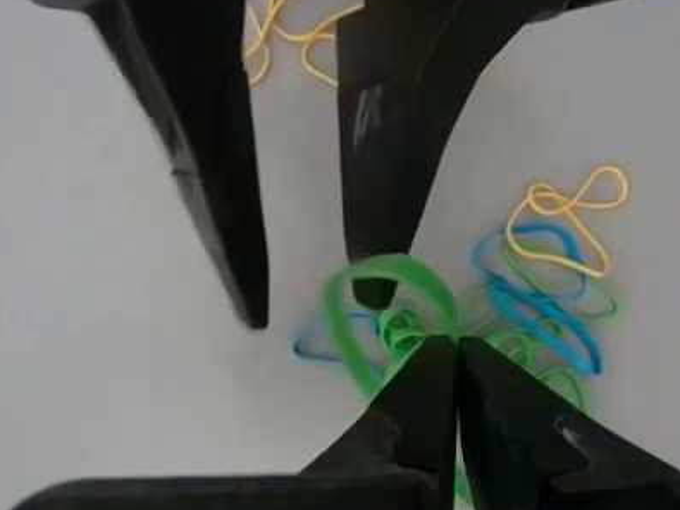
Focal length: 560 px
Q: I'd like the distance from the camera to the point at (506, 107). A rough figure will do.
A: 0.34 m
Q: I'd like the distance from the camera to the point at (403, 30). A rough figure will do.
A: 0.12 m
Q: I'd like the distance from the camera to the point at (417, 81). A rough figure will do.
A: 0.12 m
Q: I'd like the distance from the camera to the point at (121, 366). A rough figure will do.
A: 0.31 m
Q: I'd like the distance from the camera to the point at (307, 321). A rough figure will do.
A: 0.31 m
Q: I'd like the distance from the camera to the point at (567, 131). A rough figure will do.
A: 0.34 m
